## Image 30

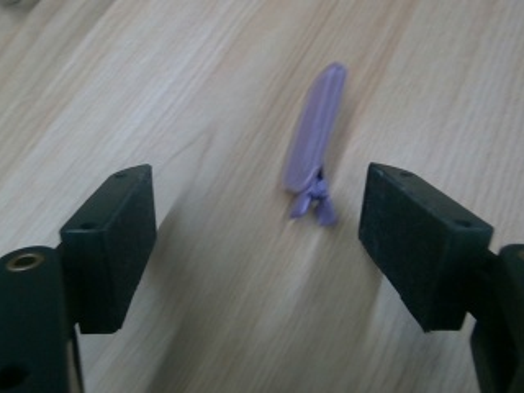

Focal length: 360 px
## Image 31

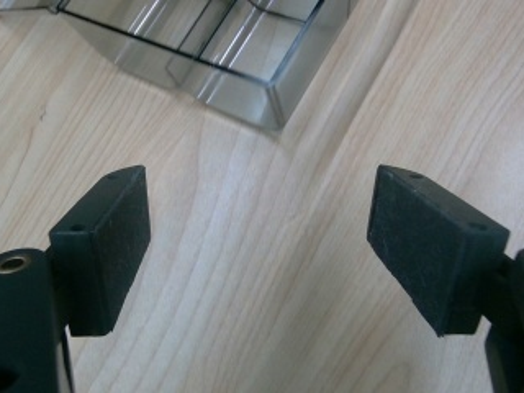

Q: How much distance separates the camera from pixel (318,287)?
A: 14.9 cm.
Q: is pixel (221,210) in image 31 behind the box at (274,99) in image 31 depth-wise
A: Yes.
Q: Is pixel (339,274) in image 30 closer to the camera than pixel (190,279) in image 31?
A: Yes.
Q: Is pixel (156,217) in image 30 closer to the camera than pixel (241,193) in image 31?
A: Yes.
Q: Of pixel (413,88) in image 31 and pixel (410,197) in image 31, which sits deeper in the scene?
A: Pixel (413,88) in image 31.
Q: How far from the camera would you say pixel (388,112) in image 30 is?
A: 12.6 cm.
